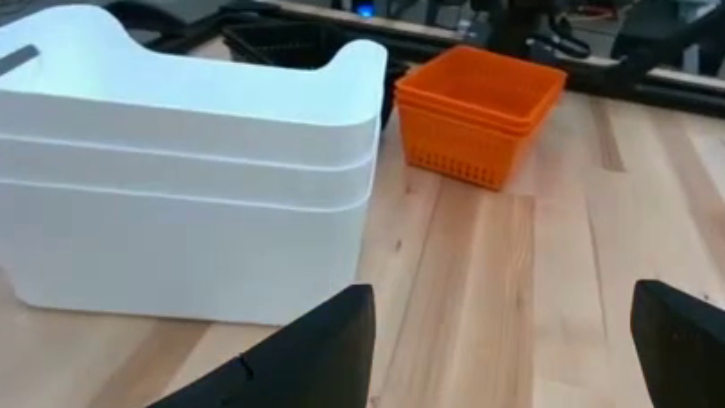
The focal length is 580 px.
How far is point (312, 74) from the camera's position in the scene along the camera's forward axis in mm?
385

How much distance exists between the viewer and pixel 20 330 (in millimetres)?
320

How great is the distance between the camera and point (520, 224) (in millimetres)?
438

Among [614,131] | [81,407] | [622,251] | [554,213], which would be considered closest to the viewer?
[81,407]

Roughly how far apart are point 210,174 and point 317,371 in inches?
8.24

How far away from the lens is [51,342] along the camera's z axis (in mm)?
313

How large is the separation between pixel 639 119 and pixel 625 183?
0.630ft

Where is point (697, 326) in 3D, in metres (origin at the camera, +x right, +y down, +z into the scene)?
(0.048, 0.018, 0.077)

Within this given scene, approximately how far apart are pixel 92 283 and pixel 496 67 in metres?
0.41

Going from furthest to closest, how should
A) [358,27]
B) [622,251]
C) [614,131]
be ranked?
[358,27], [614,131], [622,251]

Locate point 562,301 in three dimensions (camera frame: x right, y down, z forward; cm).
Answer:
(13.1, 6.4, 36.2)

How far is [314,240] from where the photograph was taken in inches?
11.42

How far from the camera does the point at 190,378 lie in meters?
0.30

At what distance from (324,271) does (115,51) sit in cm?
20.0

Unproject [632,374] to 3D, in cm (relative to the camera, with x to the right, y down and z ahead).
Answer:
(15.4, 9.8, 31.0)

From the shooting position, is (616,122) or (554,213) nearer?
(554,213)

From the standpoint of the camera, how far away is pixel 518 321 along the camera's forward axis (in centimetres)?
34.4

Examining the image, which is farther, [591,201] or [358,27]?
[358,27]

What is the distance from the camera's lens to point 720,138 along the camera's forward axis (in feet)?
2.06

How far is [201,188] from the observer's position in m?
0.28

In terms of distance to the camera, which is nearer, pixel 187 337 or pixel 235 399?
pixel 235 399

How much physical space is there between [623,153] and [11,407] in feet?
1.75

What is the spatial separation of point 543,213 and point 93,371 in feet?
1.06
